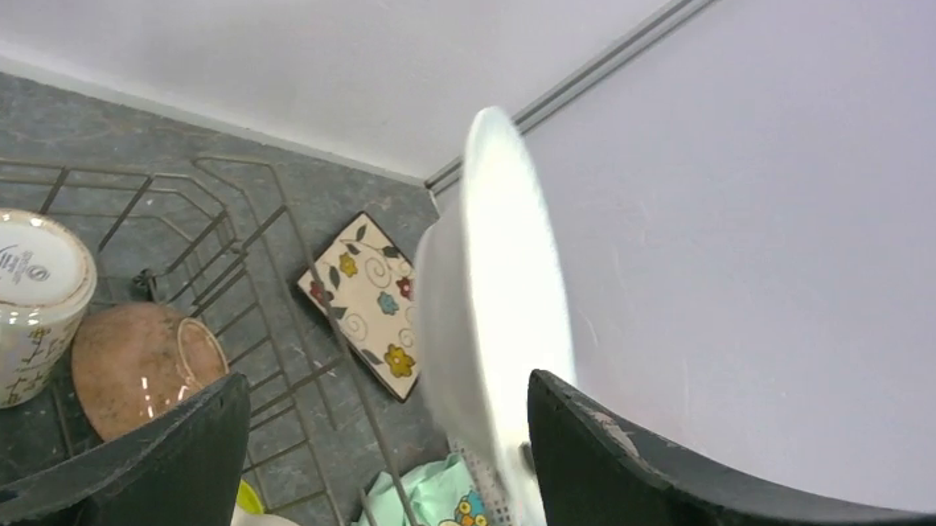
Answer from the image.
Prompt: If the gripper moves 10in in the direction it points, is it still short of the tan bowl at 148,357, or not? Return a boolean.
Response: False

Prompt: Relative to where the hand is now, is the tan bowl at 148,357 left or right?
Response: left

